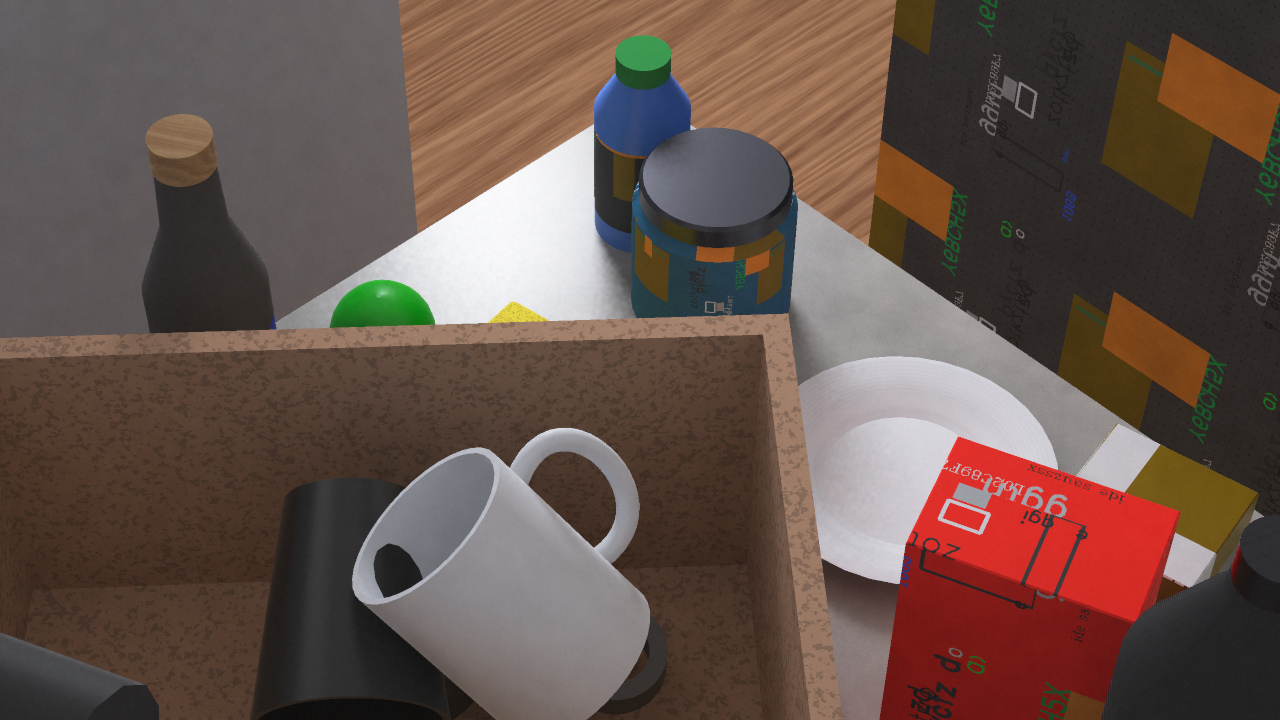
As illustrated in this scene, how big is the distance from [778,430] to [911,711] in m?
0.140

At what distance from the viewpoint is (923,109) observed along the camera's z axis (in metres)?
1.644

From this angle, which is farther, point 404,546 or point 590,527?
point 590,527

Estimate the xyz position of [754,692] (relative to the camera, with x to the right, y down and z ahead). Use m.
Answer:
(0.055, 0.159, 1.121)

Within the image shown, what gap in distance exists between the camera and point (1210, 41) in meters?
1.411

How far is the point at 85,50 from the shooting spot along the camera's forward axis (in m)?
1.430

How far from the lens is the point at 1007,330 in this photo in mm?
1704

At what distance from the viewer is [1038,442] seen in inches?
47.86

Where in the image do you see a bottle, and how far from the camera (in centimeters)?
(632, 129), 126.5 centimeters

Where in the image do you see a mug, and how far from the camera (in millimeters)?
(513, 583), 943 millimeters

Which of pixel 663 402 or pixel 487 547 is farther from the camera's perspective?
pixel 663 402

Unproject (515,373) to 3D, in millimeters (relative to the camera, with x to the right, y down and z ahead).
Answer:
(-56, 6, 1062)

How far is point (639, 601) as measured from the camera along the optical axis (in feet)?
3.261

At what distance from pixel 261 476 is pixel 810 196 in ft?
4.351

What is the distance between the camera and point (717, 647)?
1.138 meters

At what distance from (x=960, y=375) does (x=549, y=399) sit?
27.3cm

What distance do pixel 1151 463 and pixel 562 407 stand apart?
31.5 centimetres

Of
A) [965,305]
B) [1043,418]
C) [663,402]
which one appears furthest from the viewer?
[965,305]

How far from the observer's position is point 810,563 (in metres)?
0.963
